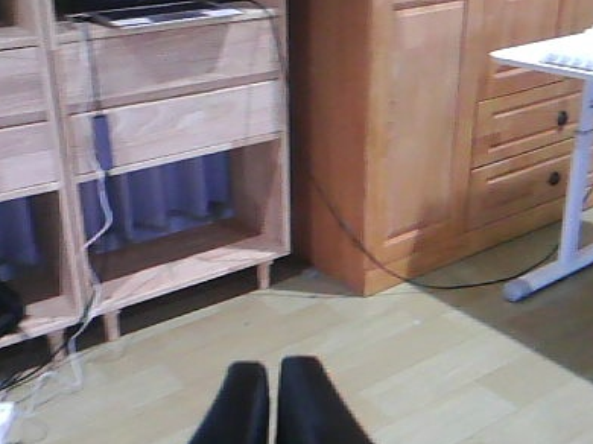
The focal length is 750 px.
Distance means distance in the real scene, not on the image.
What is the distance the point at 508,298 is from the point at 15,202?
4.282 feet

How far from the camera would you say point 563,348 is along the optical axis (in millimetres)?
1767

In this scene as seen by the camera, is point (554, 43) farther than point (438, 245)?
No

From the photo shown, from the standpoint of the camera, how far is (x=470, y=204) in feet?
7.277

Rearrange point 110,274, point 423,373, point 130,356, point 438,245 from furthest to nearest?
point 438,245
point 110,274
point 130,356
point 423,373

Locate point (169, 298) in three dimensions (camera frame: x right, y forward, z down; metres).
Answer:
(-0.352, 2.067, 0.214)

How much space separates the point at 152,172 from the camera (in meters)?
2.173

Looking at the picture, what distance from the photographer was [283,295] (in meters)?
2.026

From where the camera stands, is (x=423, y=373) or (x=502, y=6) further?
(x=502, y=6)

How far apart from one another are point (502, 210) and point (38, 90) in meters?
1.417

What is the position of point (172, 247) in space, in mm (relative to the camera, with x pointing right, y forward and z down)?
(-349, 2101, 72)

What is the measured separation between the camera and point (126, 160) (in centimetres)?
170.0

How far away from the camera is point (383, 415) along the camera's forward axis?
154.2 centimetres

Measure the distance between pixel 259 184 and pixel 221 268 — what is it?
0.926 ft

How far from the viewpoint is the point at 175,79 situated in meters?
1.712

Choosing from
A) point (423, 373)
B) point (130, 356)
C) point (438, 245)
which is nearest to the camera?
point (423, 373)

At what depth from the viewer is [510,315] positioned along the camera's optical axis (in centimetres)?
190.2

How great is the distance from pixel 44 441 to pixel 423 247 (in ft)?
3.745

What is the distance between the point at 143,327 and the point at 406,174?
31.42 inches

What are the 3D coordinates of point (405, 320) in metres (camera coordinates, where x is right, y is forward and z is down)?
(0.271, 1.891, 0.247)

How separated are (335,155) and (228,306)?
0.497 metres

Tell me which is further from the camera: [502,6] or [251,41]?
[502,6]

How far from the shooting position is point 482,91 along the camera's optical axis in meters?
2.080
